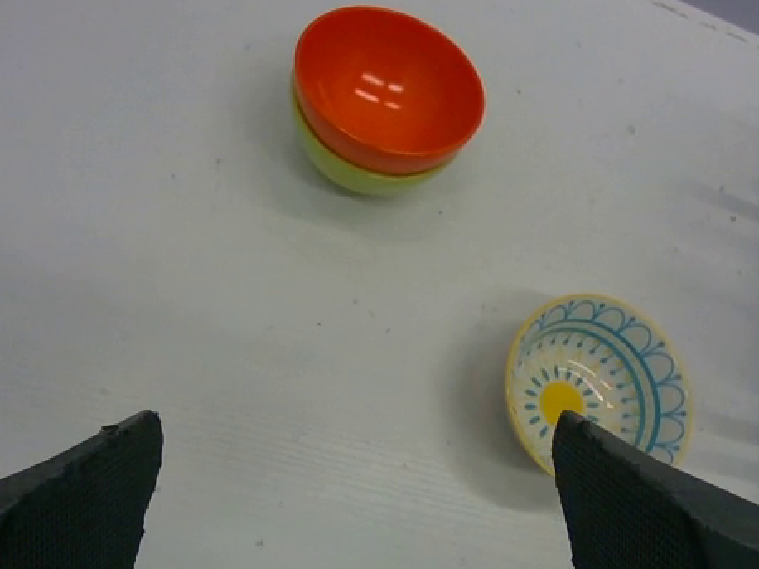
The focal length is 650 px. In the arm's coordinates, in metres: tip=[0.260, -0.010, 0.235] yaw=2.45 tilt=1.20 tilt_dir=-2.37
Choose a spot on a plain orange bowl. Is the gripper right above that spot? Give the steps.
Plain orange bowl: pixel (391, 93)
Spot straight below the gripper: (261, 529)
Error right in the image ≈ 0.061 m
Error up in the image ≈ 0.259 m
Image right, in the arm's axes = (cos(yaw), sin(yaw)) = (cos(2.45), sin(2.45)) = (-0.770, 0.638)
Image up, in the arm's axes = (-sin(yaw), cos(yaw)) = (-0.638, -0.770)
Move = error right × image right + error up × image up = 0.061 × (-0.770, 0.638) + 0.259 × (-0.638, -0.770) = (-0.212, -0.161) m
New position = tip + move = (0.260, -0.010) + (-0.212, -0.161) = (0.048, -0.171) m
Length of the move = √((-0.212)² + (-0.161)²) = 0.266 m
Lined up (within 0.02 m)? 0.266 ≥ 0.02, so no
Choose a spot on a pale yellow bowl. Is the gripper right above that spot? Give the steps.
Pale yellow bowl: pixel (343, 173)
Spot straight below the gripper: (261, 529)
Error right in the image ≈ 0.031 m
Error up in the image ≈ 0.197 m
Image right, in the arm's axes = (cos(yaw), sin(yaw)) = (cos(2.45), sin(2.45)) = (-0.770, 0.638)
Image up, in the arm's axes = (-sin(yaw), cos(yaw)) = (-0.638, -0.770)
Move = error right × image right + error up × image up = 0.031 × (-0.770, 0.638) + 0.197 × (-0.638, -0.770) = (-0.150, -0.132) m
New position = tip + move = (0.260, -0.010) + (-0.150, -0.132) = (0.110, -0.142) m
Length of the move = √((-0.150)² + (-0.132)²) = 0.200 m
Lined up (within 0.02 m)? 0.200 ≥ 0.02, so no
